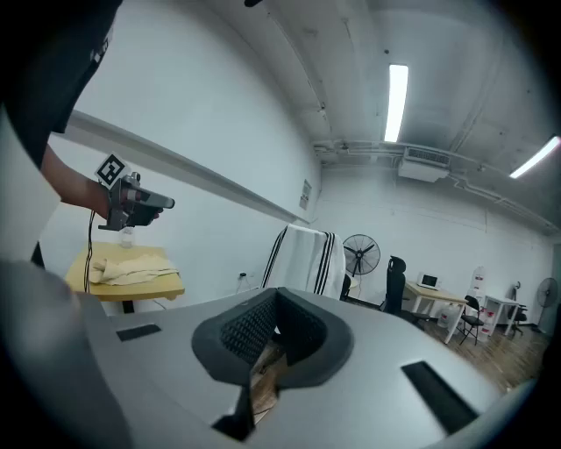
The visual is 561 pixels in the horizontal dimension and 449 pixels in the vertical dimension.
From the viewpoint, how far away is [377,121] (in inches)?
60.95

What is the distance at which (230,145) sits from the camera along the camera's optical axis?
1.135m

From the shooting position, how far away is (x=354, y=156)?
2735 mm

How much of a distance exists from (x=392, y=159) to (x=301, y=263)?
320.7 centimetres

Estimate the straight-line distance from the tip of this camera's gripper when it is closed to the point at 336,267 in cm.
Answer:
59.2

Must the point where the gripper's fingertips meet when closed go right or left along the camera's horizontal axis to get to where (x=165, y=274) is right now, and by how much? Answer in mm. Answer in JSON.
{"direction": "left", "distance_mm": 636}

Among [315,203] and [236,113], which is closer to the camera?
[236,113]

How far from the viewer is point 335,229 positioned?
292.9 centimetres

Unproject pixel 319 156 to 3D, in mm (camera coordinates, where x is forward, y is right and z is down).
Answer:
(2935, 923, -1600)

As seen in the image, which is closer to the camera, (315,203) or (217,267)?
(217,267)

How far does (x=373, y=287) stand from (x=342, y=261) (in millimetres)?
2613

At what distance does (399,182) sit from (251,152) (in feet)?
10.266

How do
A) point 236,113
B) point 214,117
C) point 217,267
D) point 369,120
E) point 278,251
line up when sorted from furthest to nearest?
point 369,120 → point 217,267 → point 236,113 → point 214,117 → point 278,251

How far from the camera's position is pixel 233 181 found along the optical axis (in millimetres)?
1264

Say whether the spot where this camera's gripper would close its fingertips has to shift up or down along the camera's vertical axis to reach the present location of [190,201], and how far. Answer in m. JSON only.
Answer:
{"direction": "up", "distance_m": 0.252}

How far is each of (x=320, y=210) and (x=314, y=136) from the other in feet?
5.559

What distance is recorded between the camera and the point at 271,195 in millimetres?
1776

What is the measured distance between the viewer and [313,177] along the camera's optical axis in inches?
112.94

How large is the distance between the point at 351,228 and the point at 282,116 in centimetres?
254.9

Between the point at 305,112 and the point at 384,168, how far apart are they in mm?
2238

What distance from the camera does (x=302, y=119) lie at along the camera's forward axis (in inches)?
80.97

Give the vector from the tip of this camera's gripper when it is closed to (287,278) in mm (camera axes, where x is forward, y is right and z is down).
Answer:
(534, 42, 226)

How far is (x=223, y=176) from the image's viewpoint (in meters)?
1.156

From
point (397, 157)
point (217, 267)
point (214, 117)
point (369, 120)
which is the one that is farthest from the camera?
point (397, 157)

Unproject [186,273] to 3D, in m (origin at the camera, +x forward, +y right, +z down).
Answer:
(1.097, -0.928, 0.491)

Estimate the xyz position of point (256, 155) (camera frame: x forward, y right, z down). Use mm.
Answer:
(1431, -285, -782)
